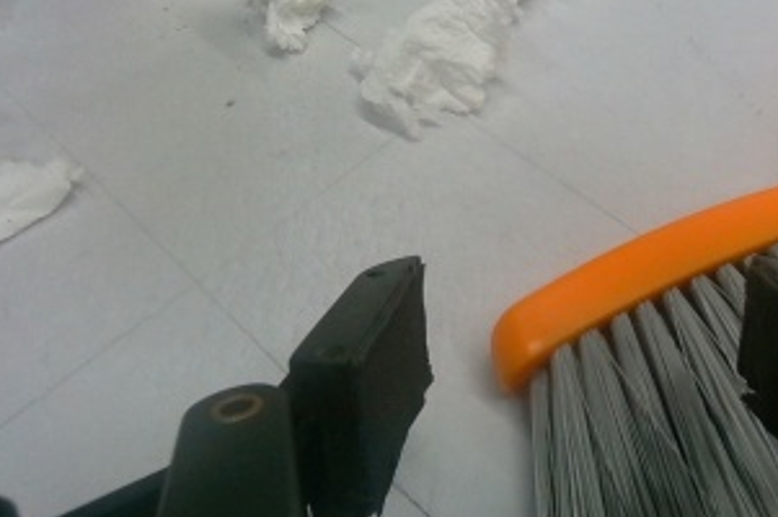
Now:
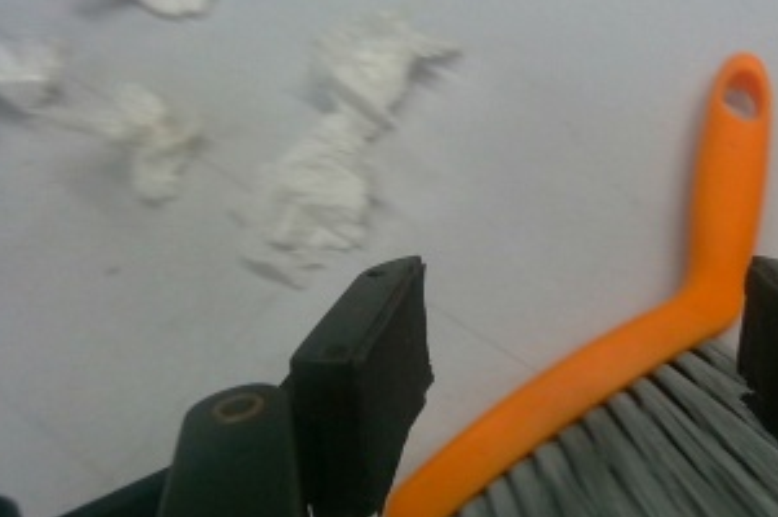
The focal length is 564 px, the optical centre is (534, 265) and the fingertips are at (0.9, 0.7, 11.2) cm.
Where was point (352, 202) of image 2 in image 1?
[479, 64]
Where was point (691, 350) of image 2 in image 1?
out of view
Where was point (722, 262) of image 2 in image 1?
out of view
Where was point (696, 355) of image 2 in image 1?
out of view
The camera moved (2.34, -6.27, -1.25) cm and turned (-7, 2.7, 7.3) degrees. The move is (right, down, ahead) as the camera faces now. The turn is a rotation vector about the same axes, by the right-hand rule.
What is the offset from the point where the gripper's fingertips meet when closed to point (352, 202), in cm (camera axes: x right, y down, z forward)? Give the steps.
Same point in image 1: (479, 64)
Lens distortion: small
Without the rotation = (479, 64) rotated by (7, -2.7, -7.3) degrees = (417, -8)
Shift in y = -8 − 202 = -210 px
Pixels from centre = -8 − 265 = -273 px
Depth = (focal length × move down − pixels from centre × move ahead) / shift = (564 × (-6.27) − (-273) × (-1.25)) / (-210) = (-3536.28 − 341.25) / (-210) = -3877.53 / (-210) = 18.5 cm
Right of the camera = (x − centre x) × depth / focal length = (352 − 534) × 18.5 / 564 = -6.0 cm
Down from the camera = (y − centre y) × depth / focal length = (202 − 265) × 18.5 / 564 = -2.1 cm
From the fingertips = (right, down, depth) − fingertips = (-6.0, -2.1, 18.5) − (0.9, 0.7, 11.2) = (-6.9, -2.8, 7.3) cm
Between the fingers? no
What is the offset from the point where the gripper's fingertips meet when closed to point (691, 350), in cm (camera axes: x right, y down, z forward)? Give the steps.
Same point in image 1: out of view, so can't triangulate
Depth ≈ 16.3 cm
Right of the camera = (x − centre x) × depth / focal length = (691 − 534) × 16.3 / 564 = 4.5 cm
Down from the camera = (y − centre y) × depth / focal length = (350 − 265) × 16.3 / 564 = 2.5 cm
From the fingertips = (right, down, depth) − fingertips = (4.5, 2.5, 16.3) − (0.9, 0.7, 11.2) = (3.6, 1.8, 5.1) cm
Between the fingers? no
